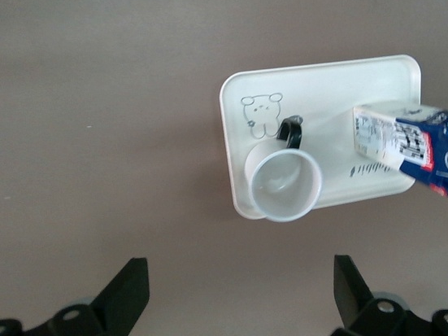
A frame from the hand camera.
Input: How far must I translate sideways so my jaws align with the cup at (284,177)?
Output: Right by 0.044 metres
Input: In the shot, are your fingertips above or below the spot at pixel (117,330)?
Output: Above
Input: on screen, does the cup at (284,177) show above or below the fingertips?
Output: Above
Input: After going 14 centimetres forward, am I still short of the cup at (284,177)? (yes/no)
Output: Yes
